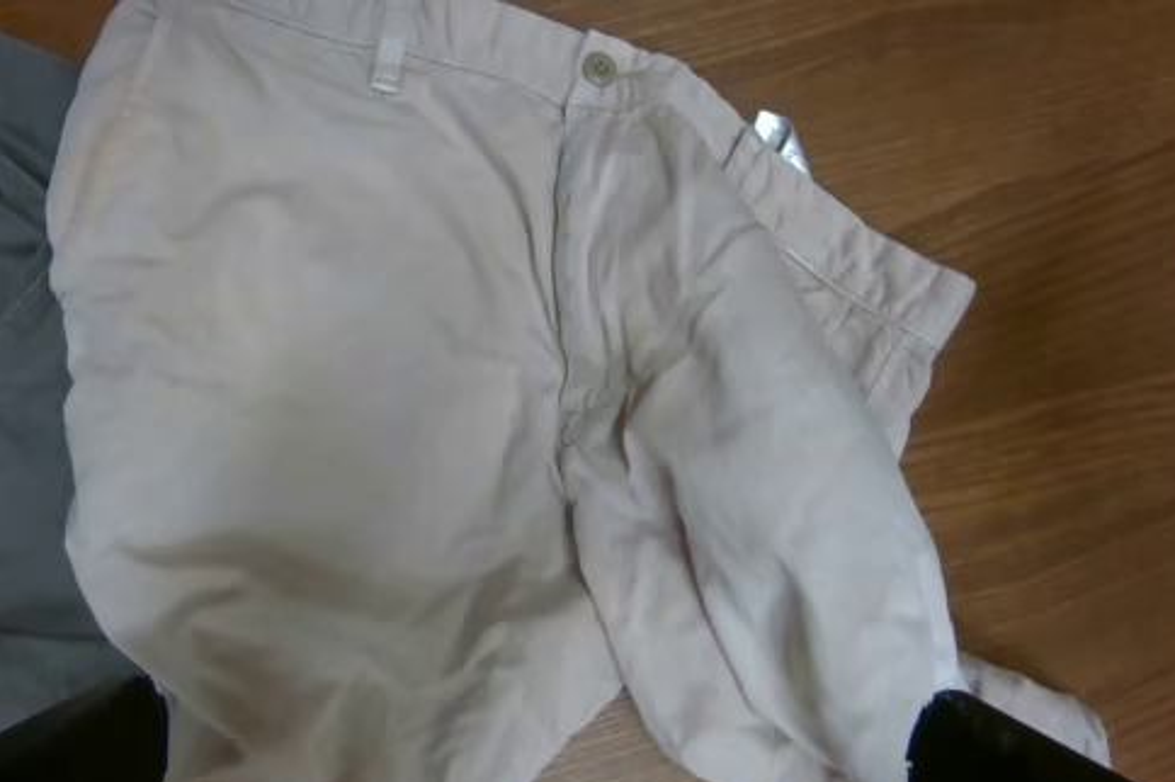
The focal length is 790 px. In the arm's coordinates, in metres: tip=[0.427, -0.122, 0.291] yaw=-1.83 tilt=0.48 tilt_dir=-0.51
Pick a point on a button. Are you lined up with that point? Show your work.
Button: pixel (598, 61)
Where the gripper would land: (461, 511)
Offset right in the picture ≈ 0.065 m
Offset up in the picture ≈ 0.228 m
Picture right, in the arm's axes = (cos(yaw), sin(yaw)) = (cos(-1.83), sin(-1.83)) = (-0.256, -0.967)
Picture up, in the arm's axes = (-sin(yaw), cos(yaw)) = (0.967, -0.256)
Move = offset right · picture right + offset up · picture up = 0.065 · (-0.256, -0.967) + 0.228 · (0.967, -0.256) = (0.204, -0.121) m
New position = tip + move = (0.427, -0.122) + (0.204, -0.121) = (0.631, -0.243) m
Distance to move = √(0.204² + (-0.121)²) = 0.237 m
Lined up (within 0.02 m)? 0.237 ≥ 0.02, so no
